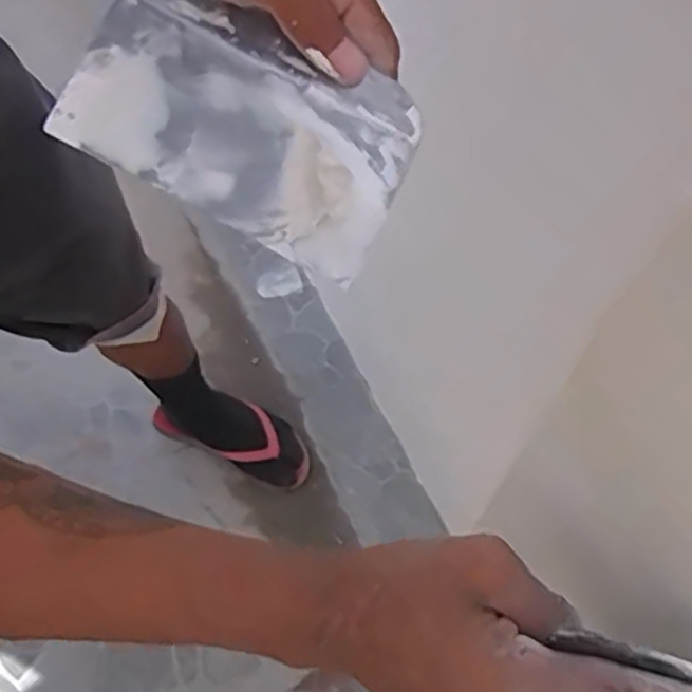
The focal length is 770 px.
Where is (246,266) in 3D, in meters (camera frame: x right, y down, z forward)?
(-0.160, -0.128, 1.279)

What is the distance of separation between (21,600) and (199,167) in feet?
0.62

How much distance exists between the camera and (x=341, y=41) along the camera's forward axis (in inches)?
13.44

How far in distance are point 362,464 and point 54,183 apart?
65.6cm

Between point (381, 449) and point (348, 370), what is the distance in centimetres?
13.8

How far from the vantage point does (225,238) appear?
1290mm

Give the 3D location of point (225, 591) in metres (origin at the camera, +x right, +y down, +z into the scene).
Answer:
(-0.047, 0.097, 0.305)

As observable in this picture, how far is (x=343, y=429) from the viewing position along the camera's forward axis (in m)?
1.17

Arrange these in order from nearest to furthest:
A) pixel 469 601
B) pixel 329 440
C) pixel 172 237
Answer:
1. pixel 469 601
2. pixel 329 440
3. pixel 172 237

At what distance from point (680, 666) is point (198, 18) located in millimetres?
319

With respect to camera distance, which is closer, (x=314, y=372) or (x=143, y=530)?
(x=143, y=530)

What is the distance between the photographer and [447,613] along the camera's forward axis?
0.902ft

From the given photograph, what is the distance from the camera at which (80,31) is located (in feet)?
5.12

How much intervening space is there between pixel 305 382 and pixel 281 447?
0.12 m

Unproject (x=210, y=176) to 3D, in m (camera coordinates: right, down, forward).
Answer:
(-0.057, -0.072, 0.338)

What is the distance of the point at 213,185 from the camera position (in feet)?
1.11

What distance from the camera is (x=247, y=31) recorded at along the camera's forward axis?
345 mm

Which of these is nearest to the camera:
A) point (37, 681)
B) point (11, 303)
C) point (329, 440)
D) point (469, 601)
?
point (469, 601)

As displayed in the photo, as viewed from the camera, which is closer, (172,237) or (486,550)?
(486,550)

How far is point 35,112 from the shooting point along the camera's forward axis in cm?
60.6

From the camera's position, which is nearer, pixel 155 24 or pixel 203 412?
pixel 155 24

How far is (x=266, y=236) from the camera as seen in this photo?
341 mm

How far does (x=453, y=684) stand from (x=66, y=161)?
0.51m
